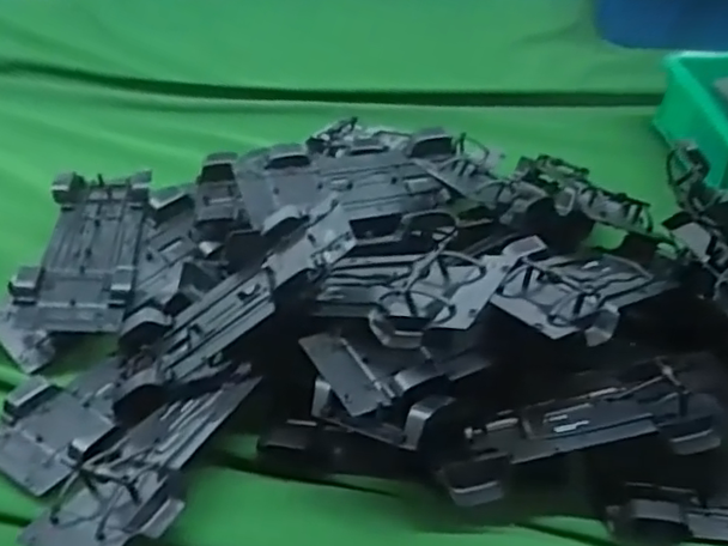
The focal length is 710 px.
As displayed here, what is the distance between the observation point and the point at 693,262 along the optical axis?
1.648 ft

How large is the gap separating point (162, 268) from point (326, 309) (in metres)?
0.210

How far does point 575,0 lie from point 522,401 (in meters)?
0.821

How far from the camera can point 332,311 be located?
438mm

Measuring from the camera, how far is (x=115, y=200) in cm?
63.3

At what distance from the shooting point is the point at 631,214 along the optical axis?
563mm

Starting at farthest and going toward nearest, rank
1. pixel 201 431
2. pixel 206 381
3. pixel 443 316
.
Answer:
1. pixel 206 381
2. pixel 201 431
3. pixel 443 316

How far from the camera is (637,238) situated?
533 millimetres

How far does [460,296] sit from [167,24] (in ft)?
2.722

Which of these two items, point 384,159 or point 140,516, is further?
point 384,159

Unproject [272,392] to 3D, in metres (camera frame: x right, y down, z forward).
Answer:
(-0.064, 0.083, 0.498)

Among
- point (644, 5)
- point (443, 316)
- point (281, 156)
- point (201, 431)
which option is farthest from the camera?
point (644, 5)

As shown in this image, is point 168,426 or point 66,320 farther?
point 66,320

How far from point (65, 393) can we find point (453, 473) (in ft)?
0.891

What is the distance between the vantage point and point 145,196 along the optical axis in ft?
2.078

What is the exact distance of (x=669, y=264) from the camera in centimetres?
50.5

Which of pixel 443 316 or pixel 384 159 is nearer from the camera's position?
pixel 443 316

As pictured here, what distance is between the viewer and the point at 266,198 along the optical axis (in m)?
0.545

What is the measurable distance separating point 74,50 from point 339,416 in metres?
0.814

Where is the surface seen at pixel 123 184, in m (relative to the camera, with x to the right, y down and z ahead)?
(-0.214, -0.079, 0.644)

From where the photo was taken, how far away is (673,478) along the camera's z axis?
1.404 ft

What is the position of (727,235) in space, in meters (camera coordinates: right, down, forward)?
(0.254, -0.026, 0.488)

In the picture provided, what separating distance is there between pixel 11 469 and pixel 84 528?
0.257 feet
